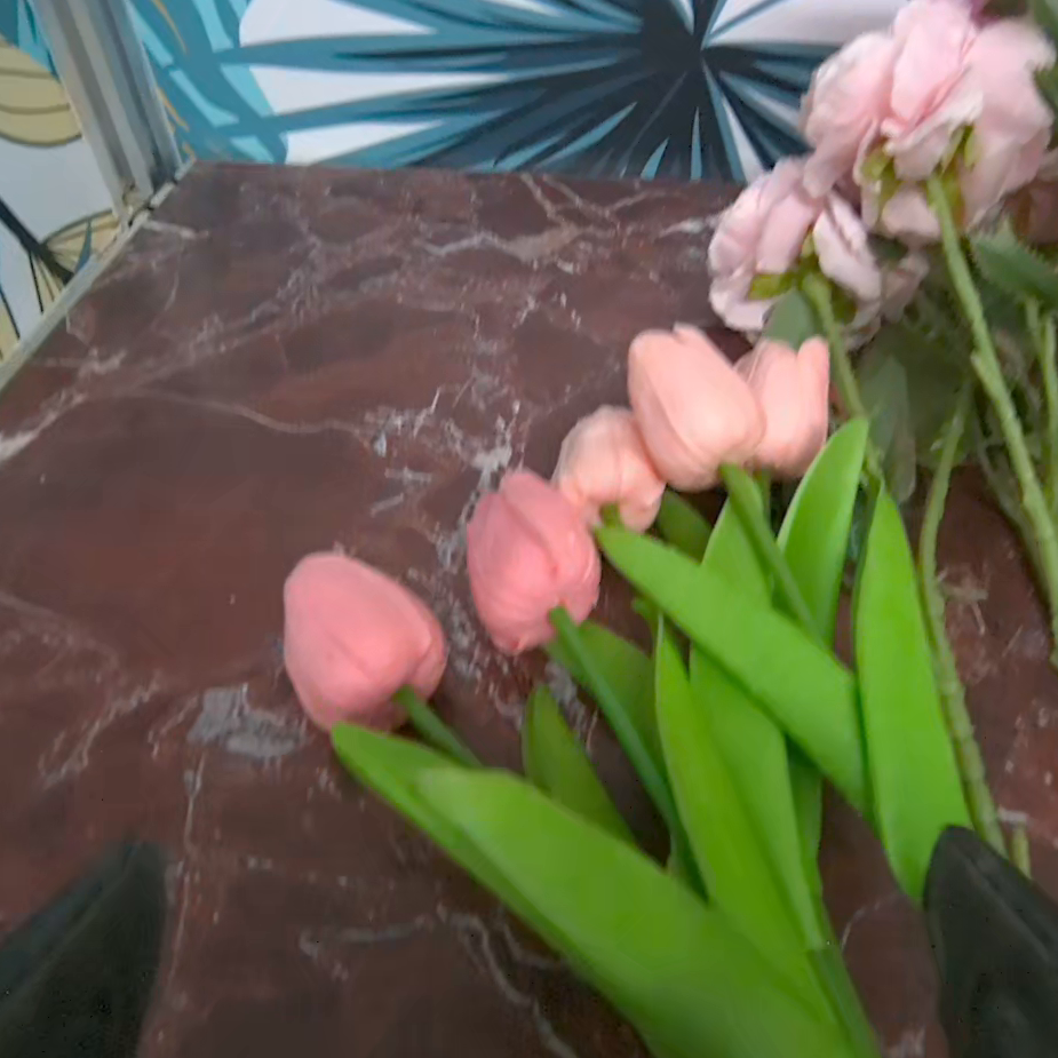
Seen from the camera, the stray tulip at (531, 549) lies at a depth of 196 millimetres.
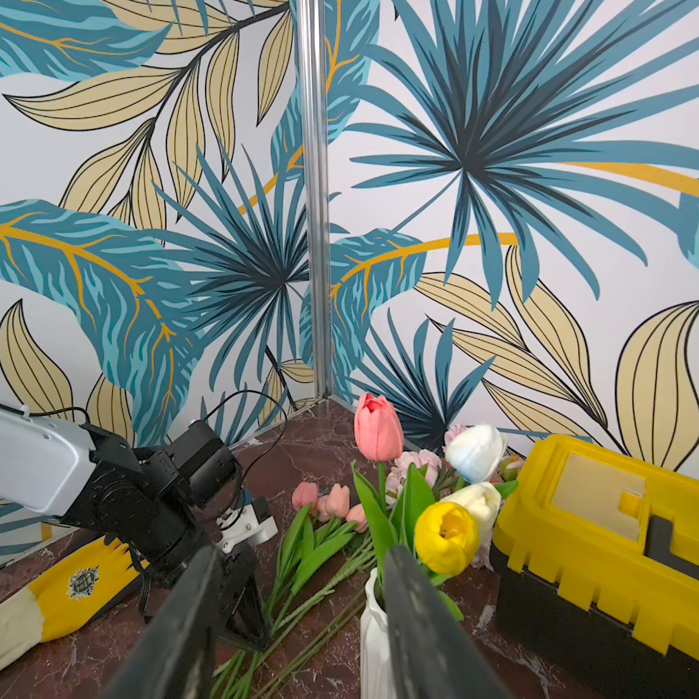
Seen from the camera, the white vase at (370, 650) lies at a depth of 334 millimetres.
